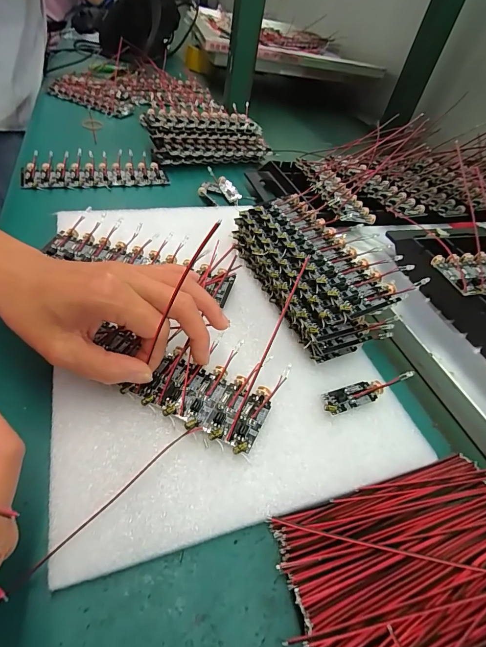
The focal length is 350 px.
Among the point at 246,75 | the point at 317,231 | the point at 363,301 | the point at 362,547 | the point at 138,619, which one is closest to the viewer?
the point at 138,619

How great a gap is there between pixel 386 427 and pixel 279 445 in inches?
2.92

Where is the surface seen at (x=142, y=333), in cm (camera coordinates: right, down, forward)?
(-5.5, 0.5, 19.3)

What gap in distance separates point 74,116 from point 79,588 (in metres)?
0.683

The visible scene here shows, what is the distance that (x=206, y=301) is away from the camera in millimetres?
220

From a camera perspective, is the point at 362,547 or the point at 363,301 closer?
the point at 362,547

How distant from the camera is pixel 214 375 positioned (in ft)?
0.765

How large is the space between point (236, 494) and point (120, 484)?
2.40 inches

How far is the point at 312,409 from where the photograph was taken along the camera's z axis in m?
0.233

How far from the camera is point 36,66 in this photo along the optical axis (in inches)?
24.47

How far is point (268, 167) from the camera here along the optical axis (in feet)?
1.523

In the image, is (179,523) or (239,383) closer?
(179,523)

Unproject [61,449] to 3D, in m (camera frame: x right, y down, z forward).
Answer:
(-0.099, 0.068, 0.192)

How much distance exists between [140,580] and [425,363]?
23.6 centimetres

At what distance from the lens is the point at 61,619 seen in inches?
6.00

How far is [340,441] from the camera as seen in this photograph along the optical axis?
0.221 m

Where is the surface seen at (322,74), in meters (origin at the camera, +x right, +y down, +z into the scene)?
(0.187, -0.589, 0.835)

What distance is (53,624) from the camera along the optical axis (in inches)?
5.94

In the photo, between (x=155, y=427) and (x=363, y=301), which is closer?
(x=155, y=427)

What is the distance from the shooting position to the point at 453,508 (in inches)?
7.83

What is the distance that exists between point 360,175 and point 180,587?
465mm

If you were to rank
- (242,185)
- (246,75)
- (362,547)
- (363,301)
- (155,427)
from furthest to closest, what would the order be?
1. (246,75)
2. (242,185)
3. (363,301)
4. (155,427)
5. (362,547)

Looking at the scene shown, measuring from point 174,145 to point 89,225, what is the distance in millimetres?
218
